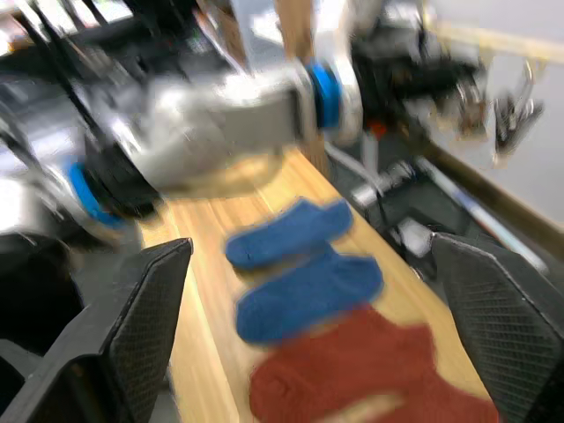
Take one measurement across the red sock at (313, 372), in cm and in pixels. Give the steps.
Real span ≈ 18.6 cm
Opposite edges: (250, 394), (429, 332)
Apparent span = √((429 − 250)² + (394 − 332)²) = 189 px
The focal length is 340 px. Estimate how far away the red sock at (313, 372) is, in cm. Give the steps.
Distance = focal length × real span / apparent span = 340 × 18.6 / 189 = 33.5 cm
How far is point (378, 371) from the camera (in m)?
0.324
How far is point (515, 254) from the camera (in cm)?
7.7
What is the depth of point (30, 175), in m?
0.252
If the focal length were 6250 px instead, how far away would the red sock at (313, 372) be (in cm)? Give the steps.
Distance = focal length × real span / apparent span = 6250 × 18.6 / 189 = 615.1 cm
